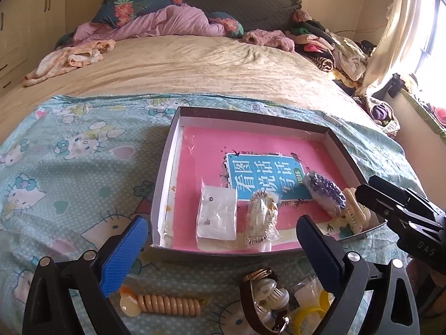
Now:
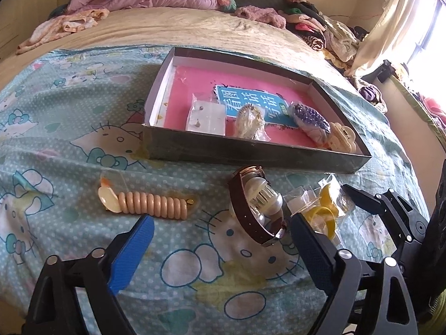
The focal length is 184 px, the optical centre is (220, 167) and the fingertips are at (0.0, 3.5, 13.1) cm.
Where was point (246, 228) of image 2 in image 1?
[253, 326]
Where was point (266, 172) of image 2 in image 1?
[276, 264]
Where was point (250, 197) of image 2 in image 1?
[258, 300]
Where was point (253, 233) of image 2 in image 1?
[259, 330]
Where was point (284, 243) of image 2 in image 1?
[287, 330]
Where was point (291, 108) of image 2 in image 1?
[306, 179]
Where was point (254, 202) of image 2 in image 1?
[262, 303]
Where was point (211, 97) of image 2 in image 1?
[221, 174]
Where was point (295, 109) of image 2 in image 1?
[310, 182]
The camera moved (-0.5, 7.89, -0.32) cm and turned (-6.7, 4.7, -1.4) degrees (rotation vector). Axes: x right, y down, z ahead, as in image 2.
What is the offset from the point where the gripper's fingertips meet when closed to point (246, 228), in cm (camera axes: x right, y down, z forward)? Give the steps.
Match in image 1: (253, 326)
Lens distortion: too large to triangulate
Estimated depth ≈ 13.2 cm
Right of the camera ≈ 2.0 cm
Down from the camera ≈ 4.6 cm
From the fingertips = (right, down, depth) - fingertips = (2.0, 4.6, 13.2) - (0.0, 3.5, 13.1) = (2.0, 1.1, 0.1) cm
Between the fingers? maybe
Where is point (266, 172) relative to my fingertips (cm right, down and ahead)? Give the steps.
Match in image 1: (276, 264)
Lens distortion: too large to triangulate
Estimated depth ≈ 19.2 cm
Right of the camera = (x - centre x) * depth / focal length = (266 - 220) * 19.2 / 184 = 4.8 cm
Down from the camera = (y - centre y) * depth / focal length = (172 - 167) * 19.2 / 184 = 0.5 cm
From the fingertips = (right, down, depth) - fingertips = (4.8, 0.5, 19.2) - (0.0, 3.5, 13.1) = (4.8, -3.0, 6.1) cm
Between the fingers? no
